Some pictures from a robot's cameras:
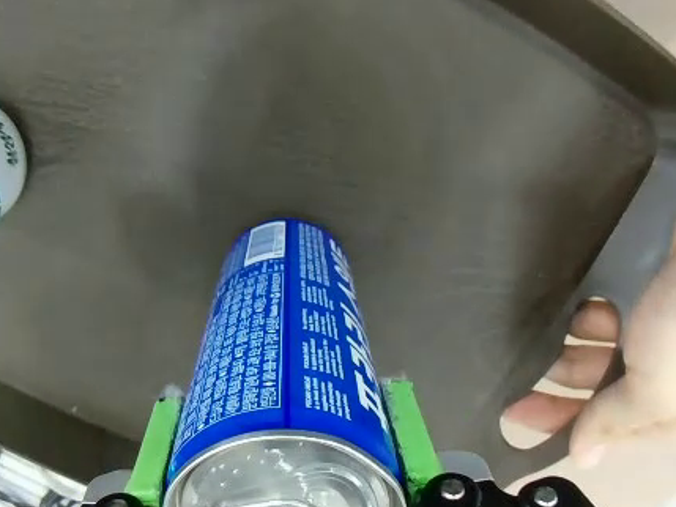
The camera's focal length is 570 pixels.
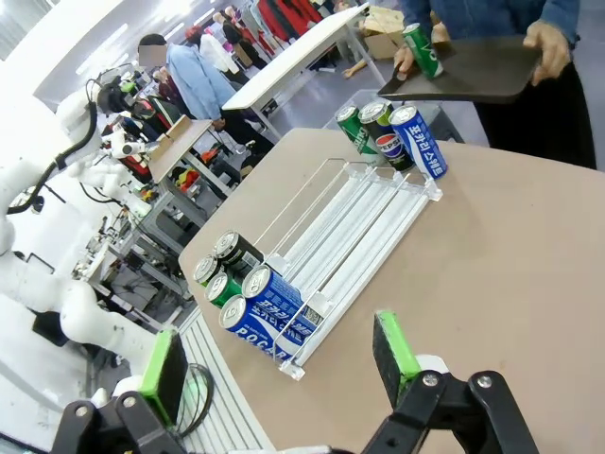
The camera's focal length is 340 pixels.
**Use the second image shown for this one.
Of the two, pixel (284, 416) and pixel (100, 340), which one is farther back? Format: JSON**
{"value": "pixel (100, 340)"}

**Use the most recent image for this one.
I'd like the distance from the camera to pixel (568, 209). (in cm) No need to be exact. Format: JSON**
{"value_cm": 37}

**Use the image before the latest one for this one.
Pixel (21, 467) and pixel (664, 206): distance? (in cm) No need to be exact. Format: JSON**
{"value_cm": 80}

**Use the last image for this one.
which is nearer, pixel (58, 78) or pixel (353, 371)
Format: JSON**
{"value": "pixel (353, 371)"}

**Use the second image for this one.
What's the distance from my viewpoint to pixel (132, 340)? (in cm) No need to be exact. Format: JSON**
{"value_cm": 87}

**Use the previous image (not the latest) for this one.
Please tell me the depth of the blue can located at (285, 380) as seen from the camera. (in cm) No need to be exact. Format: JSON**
{"value_cm": 11}

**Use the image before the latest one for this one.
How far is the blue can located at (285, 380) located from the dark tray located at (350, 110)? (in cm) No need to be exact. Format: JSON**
{"value_cm": 13}

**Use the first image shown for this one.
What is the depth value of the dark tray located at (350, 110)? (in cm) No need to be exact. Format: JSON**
{"value_cm": 21}

